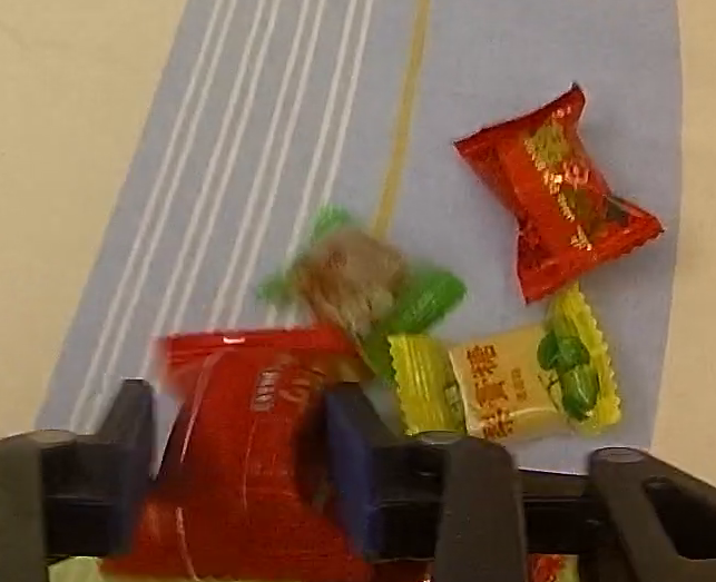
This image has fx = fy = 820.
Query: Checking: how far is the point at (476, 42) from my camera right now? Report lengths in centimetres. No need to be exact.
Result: Around 21 centimetres.
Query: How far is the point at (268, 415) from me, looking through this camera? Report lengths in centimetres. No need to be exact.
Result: 13 centimetres or so.
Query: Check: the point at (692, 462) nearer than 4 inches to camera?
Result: No
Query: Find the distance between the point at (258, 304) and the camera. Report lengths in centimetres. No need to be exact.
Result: It's about 20 centimetres away.
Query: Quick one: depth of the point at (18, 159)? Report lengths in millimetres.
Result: Maybe 240 millimetres.
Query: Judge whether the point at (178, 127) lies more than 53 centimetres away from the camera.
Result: No
